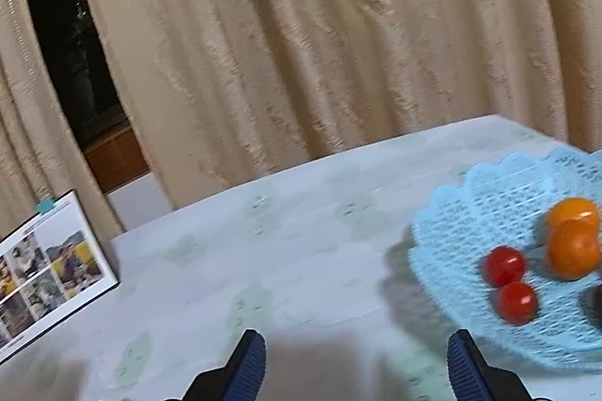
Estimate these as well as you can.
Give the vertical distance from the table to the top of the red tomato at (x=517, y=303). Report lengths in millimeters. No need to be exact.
24 mm
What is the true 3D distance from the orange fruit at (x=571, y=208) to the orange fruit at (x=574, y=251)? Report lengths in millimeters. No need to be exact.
44 mm
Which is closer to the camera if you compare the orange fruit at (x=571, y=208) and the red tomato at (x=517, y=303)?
the red tomato
